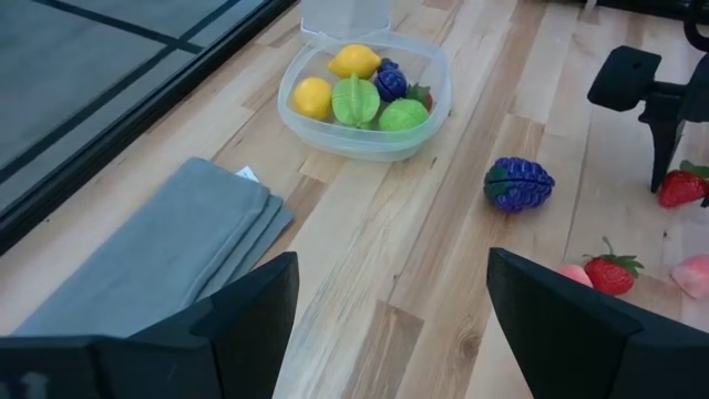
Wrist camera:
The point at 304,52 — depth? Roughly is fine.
16 inches

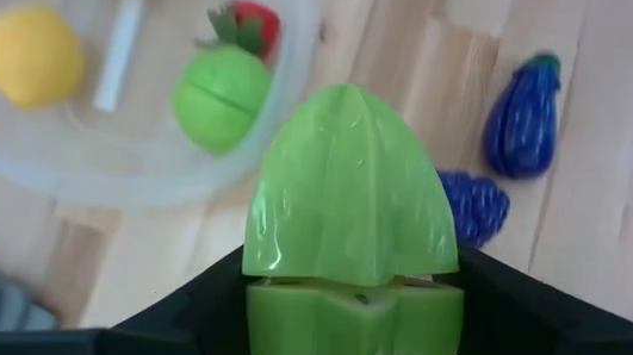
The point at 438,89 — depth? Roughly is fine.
9 inches

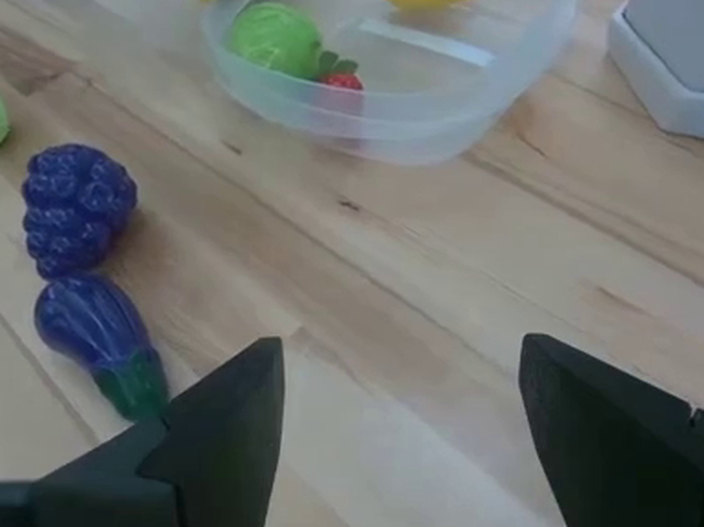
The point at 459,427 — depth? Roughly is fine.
8 inches

